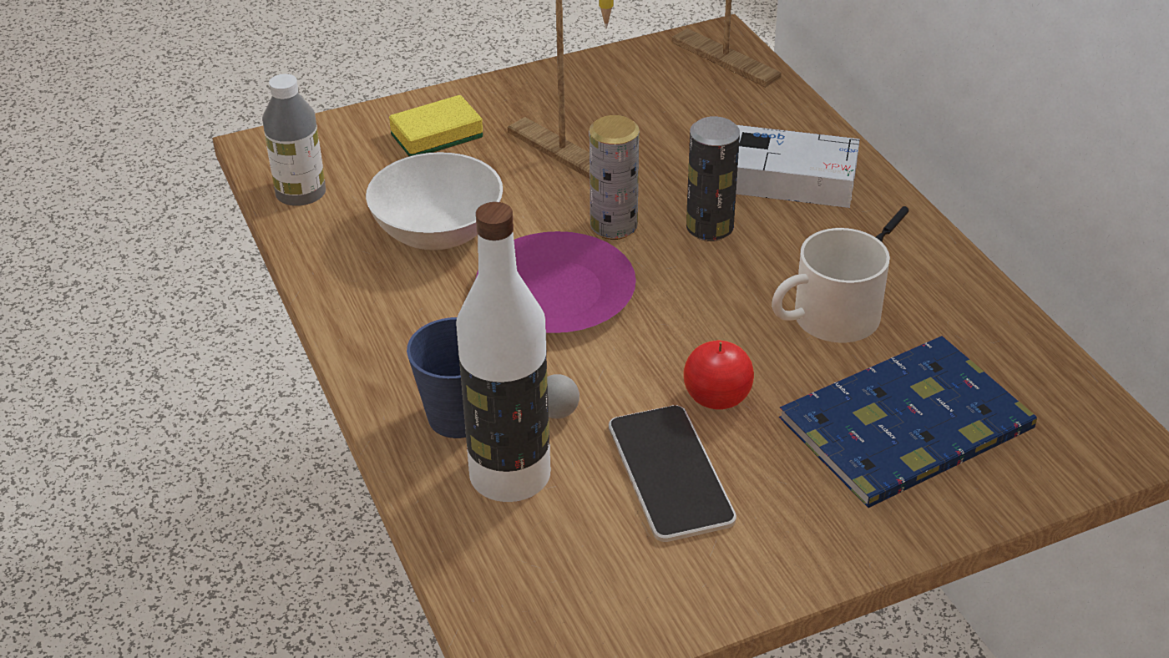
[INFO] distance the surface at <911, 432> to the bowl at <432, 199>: 0.62m.
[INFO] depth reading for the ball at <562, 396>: 1.46m.
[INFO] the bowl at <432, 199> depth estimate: 1.75m.
